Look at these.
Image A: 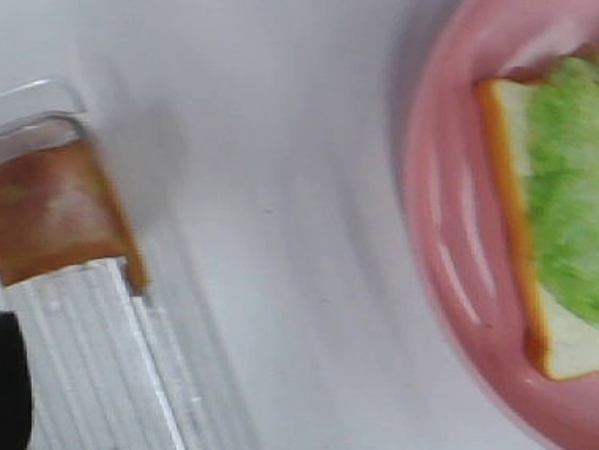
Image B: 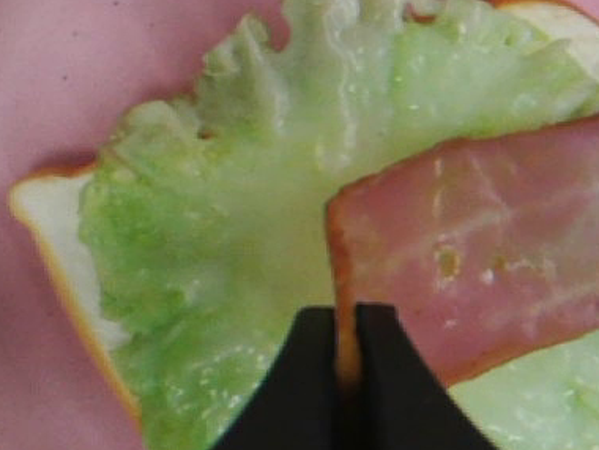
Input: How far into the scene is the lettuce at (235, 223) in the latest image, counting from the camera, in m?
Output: 0.146 m
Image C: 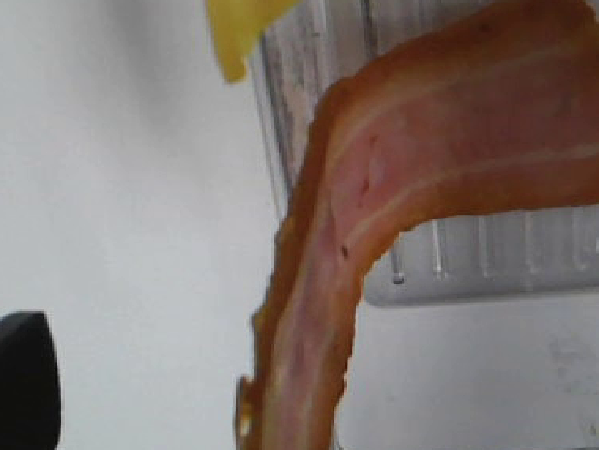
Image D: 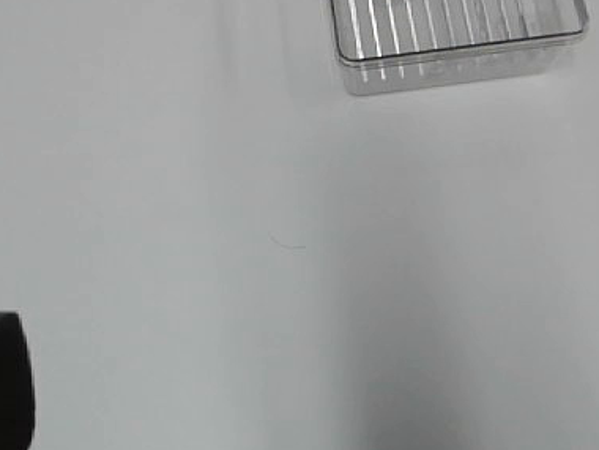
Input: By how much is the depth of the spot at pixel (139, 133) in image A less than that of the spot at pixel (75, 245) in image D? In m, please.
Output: 0.128 m
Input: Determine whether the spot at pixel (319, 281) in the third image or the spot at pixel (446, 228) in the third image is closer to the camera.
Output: The spot at pixel (319, 281) in the third image
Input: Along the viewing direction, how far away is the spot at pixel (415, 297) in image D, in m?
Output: 0.404 m
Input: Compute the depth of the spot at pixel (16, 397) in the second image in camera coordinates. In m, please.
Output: 0.164 m
